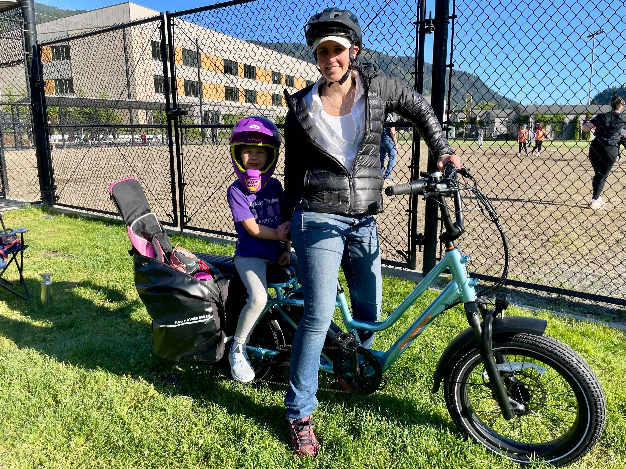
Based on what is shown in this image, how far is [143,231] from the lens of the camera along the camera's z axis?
10.1 feet

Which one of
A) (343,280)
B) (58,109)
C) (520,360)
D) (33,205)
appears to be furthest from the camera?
(58,109)

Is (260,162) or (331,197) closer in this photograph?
(331,197)

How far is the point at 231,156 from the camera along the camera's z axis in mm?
2713

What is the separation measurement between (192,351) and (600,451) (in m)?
2.40

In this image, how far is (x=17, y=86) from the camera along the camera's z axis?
898 inches

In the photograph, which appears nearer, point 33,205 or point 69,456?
point 69,456

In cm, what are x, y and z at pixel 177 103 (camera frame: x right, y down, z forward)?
(-192, -186, 625)

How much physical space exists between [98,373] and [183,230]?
388 centimetres

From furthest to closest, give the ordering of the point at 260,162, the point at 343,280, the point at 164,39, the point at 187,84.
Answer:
the point at 187,84 > the point at 164,39 > the point at 343,280 > the point at 260,162

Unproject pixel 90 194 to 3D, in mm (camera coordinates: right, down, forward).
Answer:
(-5572, -989, 11039)

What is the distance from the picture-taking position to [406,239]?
267 inches

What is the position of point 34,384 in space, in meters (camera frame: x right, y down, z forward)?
(-1.93, 1.04, 3.06)

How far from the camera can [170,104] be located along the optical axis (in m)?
6.27

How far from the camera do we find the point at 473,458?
7.65 ft

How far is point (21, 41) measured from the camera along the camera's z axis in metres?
8.18

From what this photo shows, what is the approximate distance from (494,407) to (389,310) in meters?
1.58

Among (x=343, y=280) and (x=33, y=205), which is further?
(x=33, y=205)

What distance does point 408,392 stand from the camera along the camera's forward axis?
2926 mm

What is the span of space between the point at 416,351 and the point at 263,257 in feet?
4.85

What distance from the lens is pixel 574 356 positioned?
212 centimetres

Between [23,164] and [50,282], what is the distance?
19.8m

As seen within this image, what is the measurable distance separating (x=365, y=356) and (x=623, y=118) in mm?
9540
